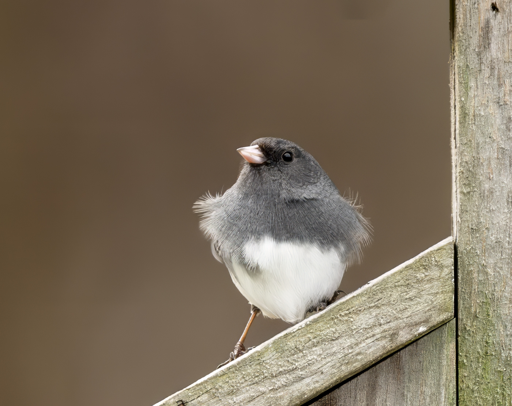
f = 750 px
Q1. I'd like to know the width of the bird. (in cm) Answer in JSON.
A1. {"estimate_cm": 6.3}

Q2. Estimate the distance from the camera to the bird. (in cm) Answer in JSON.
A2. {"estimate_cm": 29.0}

